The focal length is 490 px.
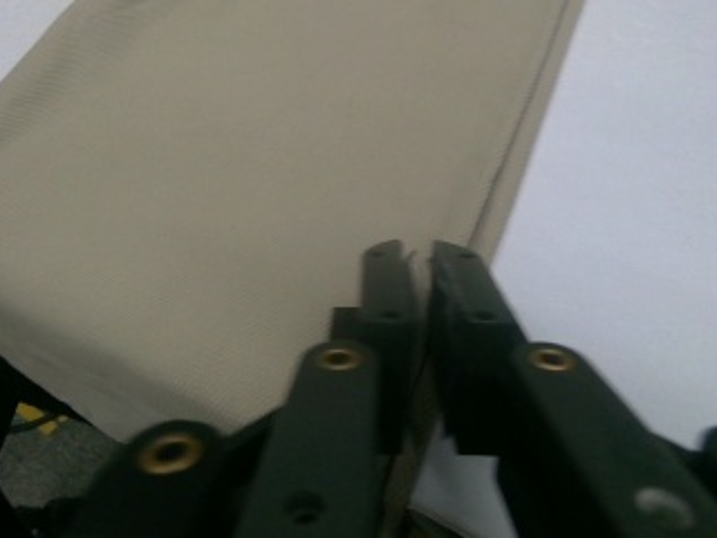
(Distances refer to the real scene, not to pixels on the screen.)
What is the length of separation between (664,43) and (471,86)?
0.269 ft

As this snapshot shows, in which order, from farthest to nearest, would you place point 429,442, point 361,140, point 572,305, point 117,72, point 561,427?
point 117,72 > point 361,140 > point 572,305 > point 429,442 > point 561,427

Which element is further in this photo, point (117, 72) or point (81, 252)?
point (117, 72)

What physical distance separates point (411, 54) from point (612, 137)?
7.4 cm

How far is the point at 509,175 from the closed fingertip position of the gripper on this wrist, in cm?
4.5

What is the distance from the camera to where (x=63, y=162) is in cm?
14.7

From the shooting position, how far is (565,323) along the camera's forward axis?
110 millimetres

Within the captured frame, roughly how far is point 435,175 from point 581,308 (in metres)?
0.050

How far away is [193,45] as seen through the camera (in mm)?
184

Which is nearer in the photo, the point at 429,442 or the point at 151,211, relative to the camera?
the point at 429,442

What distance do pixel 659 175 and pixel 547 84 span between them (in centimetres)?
4.9

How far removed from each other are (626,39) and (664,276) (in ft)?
0.365

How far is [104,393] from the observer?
10.1cm

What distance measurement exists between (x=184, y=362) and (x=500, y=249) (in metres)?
0.075

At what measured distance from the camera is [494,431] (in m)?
0.074

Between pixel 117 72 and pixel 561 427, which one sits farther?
pixel 117 72

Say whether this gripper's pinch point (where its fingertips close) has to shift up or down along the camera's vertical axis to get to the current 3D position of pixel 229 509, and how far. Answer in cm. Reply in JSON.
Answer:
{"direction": "down", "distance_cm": 2.0}

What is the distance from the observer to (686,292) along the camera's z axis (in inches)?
4.45

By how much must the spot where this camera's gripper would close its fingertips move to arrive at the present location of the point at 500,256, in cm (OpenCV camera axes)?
(2.2, -1.0, 0.6)

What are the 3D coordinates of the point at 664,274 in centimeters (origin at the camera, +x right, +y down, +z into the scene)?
(7.5, 0.1, 11.7)

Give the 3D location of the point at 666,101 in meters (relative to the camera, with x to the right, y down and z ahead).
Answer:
(0.102, -0.055, 0.156)

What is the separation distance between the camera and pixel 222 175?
0.139 metres

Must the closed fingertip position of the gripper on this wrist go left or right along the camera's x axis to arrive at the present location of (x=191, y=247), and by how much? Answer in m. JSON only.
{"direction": "left", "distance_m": 0.053}

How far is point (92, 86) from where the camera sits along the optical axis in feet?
0.570

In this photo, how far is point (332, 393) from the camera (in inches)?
2.39

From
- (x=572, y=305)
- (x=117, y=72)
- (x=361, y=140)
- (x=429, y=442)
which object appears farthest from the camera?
(x=117, y=72)

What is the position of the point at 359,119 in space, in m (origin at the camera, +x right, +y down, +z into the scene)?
(0.001, -0.047, 0.154)
